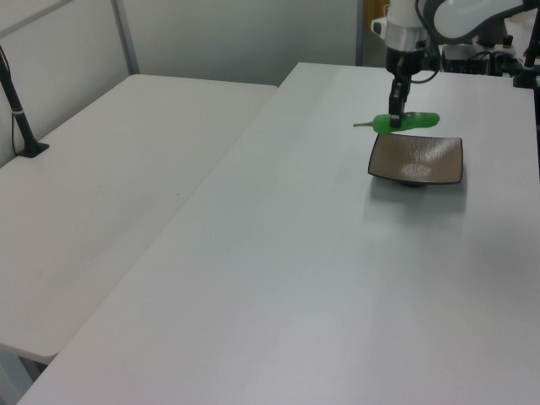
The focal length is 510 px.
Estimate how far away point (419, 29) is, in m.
0.967
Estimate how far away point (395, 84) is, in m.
1.050
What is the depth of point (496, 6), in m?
0.821
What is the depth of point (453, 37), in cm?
86.5
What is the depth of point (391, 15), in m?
0.977
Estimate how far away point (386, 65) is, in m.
1.055
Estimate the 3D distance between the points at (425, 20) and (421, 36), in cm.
9.9
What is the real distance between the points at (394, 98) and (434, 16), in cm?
21.1
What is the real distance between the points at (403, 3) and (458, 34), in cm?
13.7
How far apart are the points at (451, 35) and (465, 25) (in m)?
0.026
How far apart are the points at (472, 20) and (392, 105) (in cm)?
25.5
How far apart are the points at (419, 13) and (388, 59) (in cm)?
11.4
